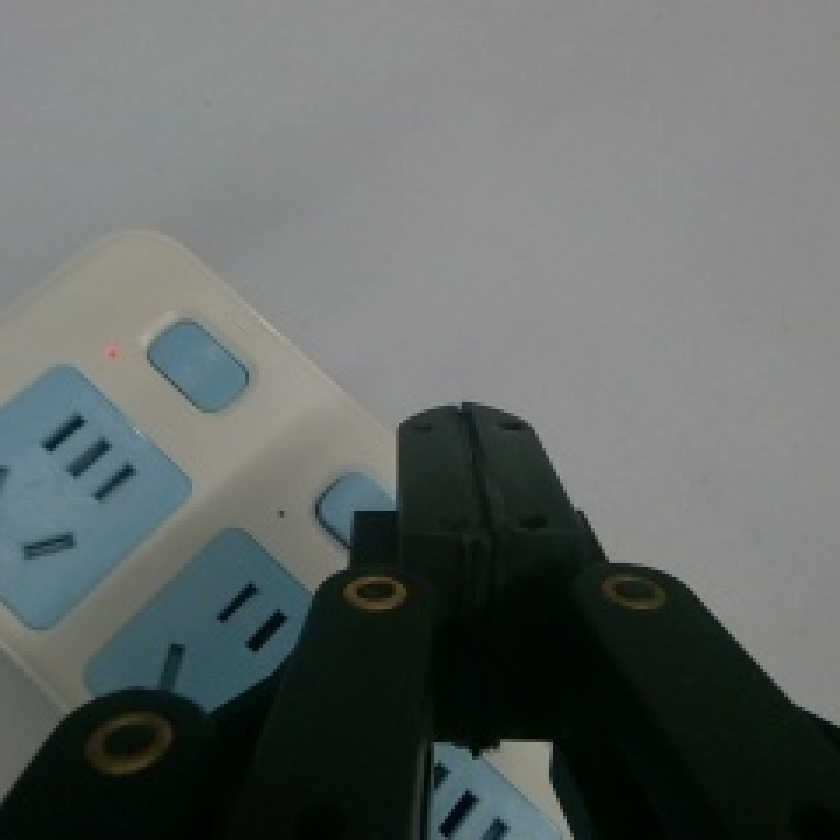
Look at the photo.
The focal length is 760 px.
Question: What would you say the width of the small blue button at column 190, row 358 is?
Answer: 11 millimetres

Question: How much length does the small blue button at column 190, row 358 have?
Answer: 17 millimetres

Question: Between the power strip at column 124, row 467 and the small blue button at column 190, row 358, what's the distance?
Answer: 23 millimetres

